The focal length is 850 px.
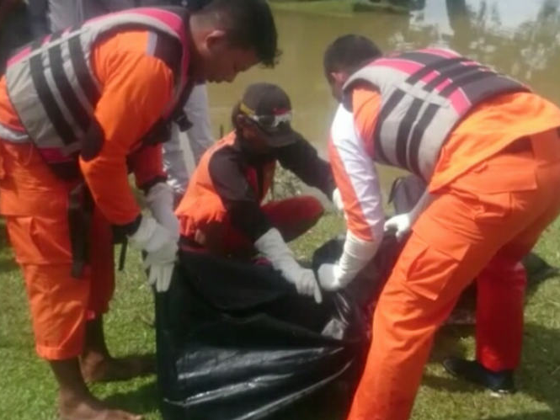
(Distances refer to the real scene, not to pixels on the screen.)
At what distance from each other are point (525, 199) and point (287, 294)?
880mm

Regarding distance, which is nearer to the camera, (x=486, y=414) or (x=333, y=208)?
(x=486, y=414)

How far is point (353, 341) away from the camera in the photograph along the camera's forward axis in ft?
9.07

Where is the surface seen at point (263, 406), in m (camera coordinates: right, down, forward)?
(-0.05, 0.62, 2.69)

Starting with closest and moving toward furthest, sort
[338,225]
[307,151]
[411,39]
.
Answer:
[307,151], [338,225], [411,39]

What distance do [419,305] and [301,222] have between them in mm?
1344

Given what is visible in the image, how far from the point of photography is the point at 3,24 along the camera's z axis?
4.78 m

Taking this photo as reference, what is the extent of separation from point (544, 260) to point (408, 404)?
194 cm

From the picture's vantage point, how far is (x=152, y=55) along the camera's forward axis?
7.50 ft

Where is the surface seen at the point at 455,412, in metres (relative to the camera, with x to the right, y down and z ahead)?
(0.62, 0.72, 3.01)

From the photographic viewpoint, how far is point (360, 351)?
9.18ft

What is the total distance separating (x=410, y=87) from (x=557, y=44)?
13524mm

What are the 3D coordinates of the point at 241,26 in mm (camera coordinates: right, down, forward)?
(-108, -514, 2379)

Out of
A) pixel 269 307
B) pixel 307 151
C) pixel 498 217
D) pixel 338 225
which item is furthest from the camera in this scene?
pixel 338 225

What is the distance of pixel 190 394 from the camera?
2712mm

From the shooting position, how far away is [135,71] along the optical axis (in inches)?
89.5

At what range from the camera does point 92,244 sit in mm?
2843

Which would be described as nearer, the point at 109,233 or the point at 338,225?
the point at 109,233

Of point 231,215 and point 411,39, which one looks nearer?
point 231,215

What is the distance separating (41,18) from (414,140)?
2252mm

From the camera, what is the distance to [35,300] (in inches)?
104

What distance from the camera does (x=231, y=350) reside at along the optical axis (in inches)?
108

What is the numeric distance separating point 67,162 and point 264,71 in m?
8.46
